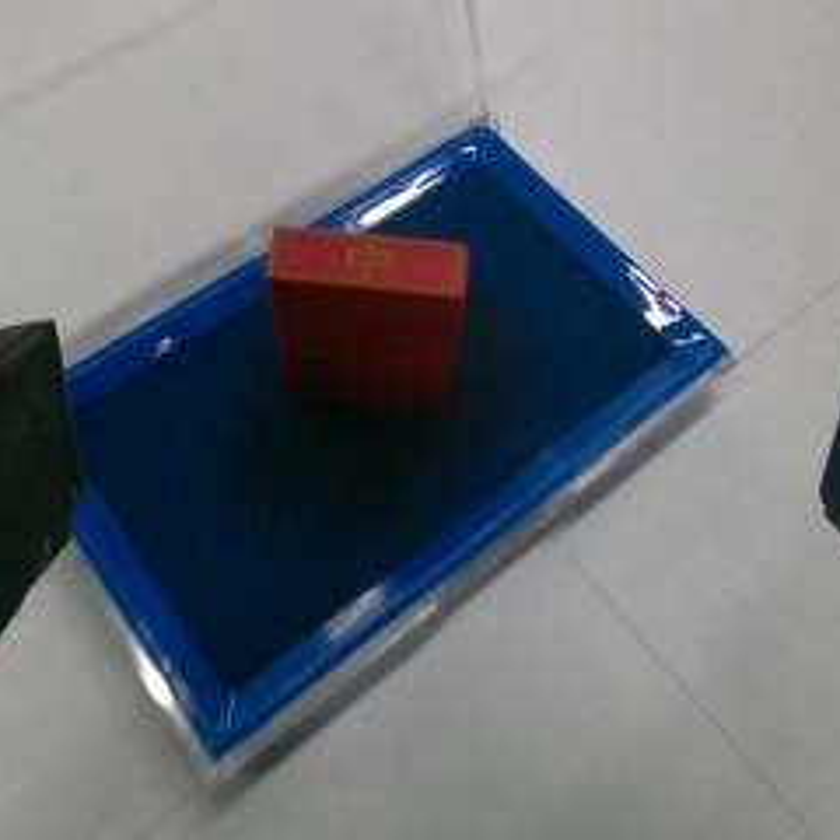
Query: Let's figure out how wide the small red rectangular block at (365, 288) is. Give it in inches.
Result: 1.2 inches
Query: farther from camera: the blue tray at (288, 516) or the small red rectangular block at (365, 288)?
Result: the blue tray
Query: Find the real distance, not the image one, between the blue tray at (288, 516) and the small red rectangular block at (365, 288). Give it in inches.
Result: 2.0 inches
